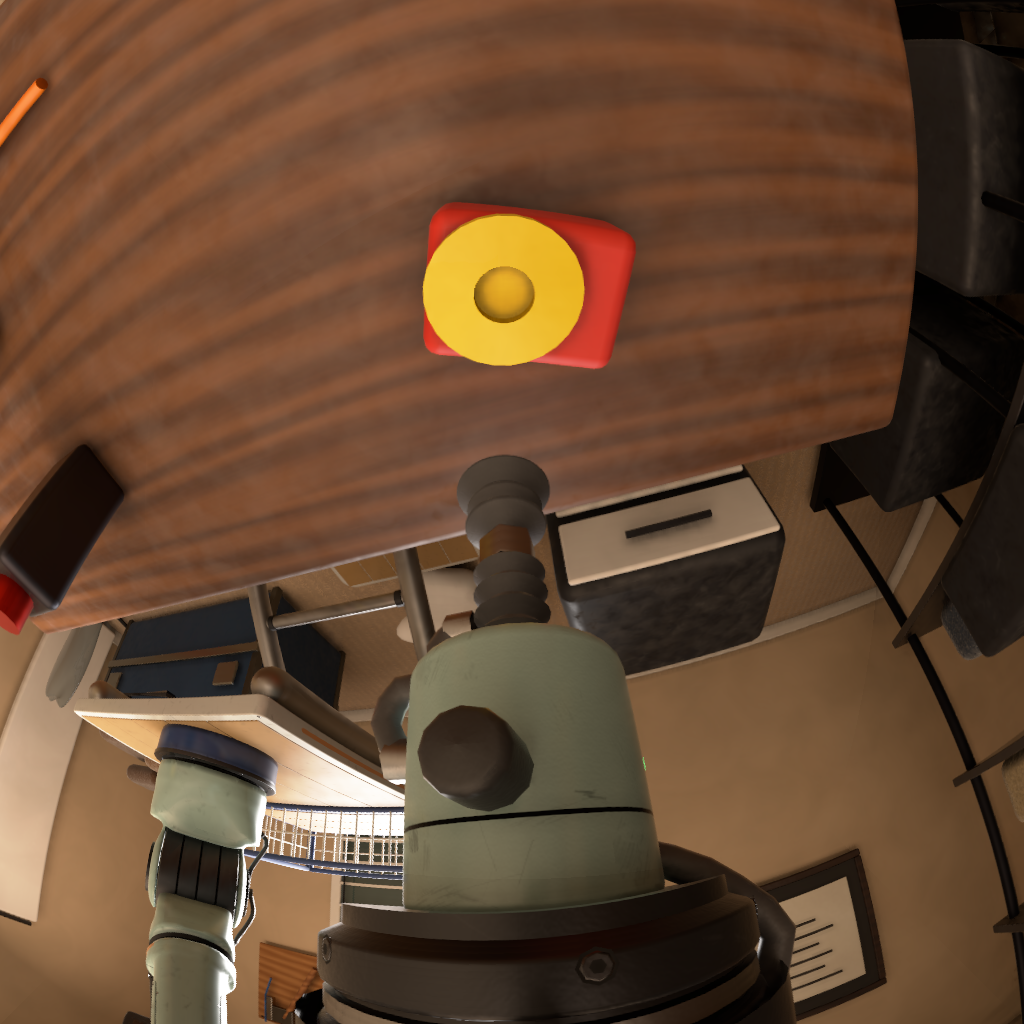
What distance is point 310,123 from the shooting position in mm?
225

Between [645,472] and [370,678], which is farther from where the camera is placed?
[370,678]

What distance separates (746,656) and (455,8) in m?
2.594

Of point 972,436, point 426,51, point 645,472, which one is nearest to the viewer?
point 426,51

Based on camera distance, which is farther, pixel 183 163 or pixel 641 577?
pixel 641 577

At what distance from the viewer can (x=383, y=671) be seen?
2241 millimetres

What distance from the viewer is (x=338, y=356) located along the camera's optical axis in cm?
35.5

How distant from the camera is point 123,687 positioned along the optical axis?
5.106 feet

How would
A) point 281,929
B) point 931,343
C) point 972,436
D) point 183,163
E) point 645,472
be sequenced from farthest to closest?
point 281,929 → point 972,436 → point 931,343 → point 645,472 → point 183,163

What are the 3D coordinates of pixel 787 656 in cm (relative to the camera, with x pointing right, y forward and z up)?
(144.2, 207.5, -75.6)

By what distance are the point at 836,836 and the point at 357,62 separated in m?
2.599

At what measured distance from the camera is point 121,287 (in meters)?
0.275

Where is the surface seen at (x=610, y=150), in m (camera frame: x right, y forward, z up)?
(0.070, 0.256, 0.255)

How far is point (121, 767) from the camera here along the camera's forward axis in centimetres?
168.5

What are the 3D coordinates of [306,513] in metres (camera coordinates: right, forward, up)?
(-0.220, 0.468, -0.002)

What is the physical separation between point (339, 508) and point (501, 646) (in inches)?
17.22

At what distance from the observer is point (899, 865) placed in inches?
43.94

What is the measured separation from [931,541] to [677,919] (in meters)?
2.614

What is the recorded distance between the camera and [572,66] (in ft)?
0.695

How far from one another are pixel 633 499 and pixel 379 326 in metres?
0.775

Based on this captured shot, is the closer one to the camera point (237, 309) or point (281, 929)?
point (237, 309)

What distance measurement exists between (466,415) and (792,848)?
2.246 meters

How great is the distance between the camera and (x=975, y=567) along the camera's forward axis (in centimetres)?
66.6
